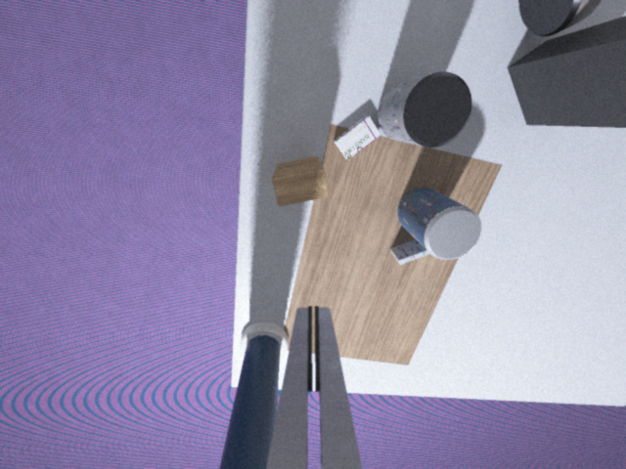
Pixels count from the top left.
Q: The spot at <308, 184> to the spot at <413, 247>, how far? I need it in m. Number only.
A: 0.23
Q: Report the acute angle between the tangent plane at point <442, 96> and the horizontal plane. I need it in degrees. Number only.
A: 0
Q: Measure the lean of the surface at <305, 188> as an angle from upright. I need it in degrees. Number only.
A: 90
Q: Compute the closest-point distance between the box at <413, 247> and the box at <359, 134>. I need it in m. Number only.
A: 0.17
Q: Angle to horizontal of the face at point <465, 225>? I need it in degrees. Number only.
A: 0
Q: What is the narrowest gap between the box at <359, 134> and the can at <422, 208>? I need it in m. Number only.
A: 0.10
